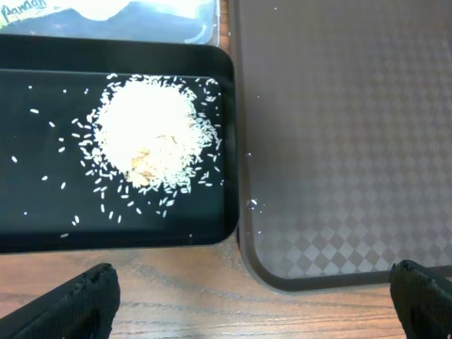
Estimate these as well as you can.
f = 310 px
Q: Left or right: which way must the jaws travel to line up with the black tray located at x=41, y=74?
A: left
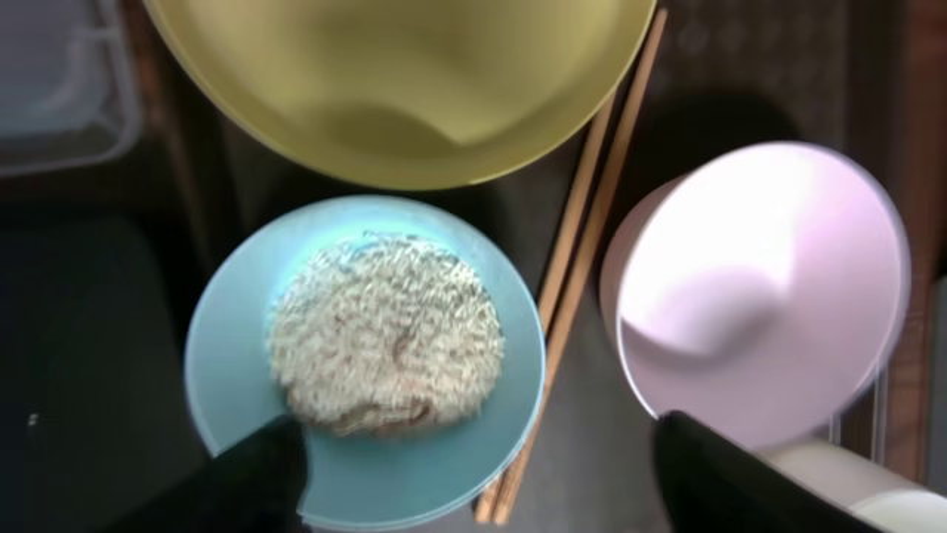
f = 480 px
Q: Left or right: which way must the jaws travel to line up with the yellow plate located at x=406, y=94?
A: left
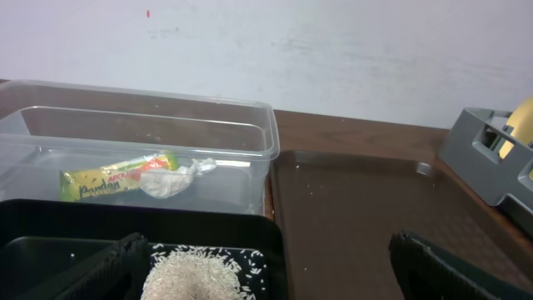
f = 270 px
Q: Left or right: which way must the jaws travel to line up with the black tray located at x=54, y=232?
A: left
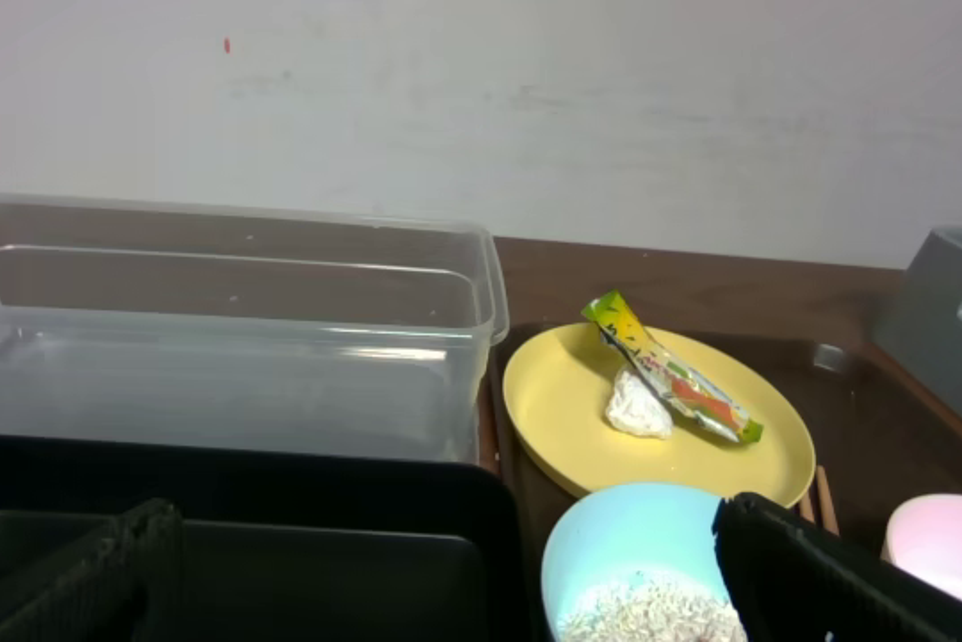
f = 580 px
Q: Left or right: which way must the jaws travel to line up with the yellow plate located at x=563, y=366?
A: right
